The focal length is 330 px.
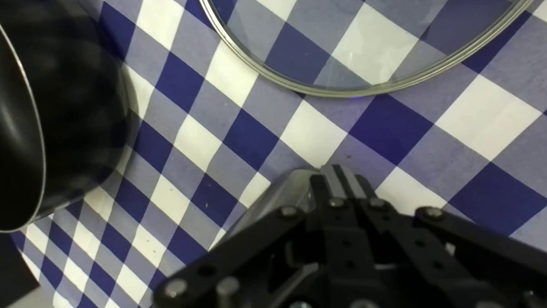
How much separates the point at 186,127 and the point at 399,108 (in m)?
0.201

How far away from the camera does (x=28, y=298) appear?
893 mm

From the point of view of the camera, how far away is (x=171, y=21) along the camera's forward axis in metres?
0.304

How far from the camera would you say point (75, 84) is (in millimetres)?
284

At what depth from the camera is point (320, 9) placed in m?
0.248

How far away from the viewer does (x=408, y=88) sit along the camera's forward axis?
0.790 feet

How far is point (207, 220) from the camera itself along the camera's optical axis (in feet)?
1.186

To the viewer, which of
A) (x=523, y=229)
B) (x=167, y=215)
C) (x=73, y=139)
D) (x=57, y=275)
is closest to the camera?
(x=523, y=229)

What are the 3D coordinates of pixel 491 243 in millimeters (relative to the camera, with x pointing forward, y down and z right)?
(108, 29, 70)

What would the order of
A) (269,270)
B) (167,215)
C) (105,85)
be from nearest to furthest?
1. (269,270)
2. (105,85)
3. (167,215)

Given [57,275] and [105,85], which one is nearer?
[105,85]

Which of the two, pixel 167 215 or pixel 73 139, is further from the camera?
pixel 167 215

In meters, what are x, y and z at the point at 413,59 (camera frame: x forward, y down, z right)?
(0.233, -0.066, 0.098)

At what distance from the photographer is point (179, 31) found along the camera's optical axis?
0.304m

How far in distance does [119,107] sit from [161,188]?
3.91 inches

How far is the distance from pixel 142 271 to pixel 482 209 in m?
0.394

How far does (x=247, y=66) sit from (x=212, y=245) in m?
0.200

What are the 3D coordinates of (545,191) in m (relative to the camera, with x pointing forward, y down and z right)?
(0.224, 0.025, 0.183)

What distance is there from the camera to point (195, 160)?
0.343m

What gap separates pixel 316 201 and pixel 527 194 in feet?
0.594

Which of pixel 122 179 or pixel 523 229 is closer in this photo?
pixel 523 229

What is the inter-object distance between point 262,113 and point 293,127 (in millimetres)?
32

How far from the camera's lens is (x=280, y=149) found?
0.299 meters
